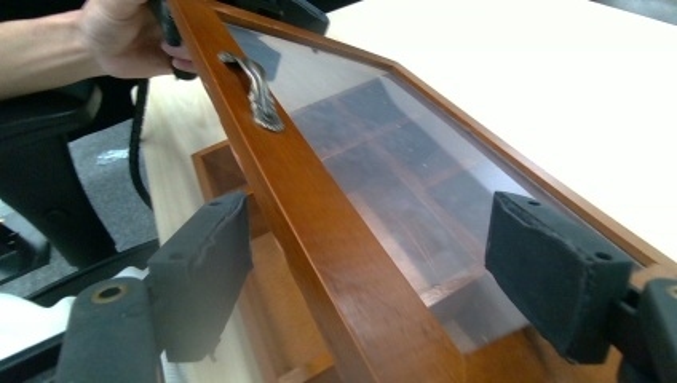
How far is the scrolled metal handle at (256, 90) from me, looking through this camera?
14.7 centimeters.
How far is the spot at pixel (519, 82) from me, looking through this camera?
37.3 centimeters.
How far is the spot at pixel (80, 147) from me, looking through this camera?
152.6 centimeters.
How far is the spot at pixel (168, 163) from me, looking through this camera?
36.3 centimeters.
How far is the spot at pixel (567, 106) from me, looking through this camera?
33.8 centimeters.
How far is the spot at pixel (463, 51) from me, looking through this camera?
42.8 centimeters.
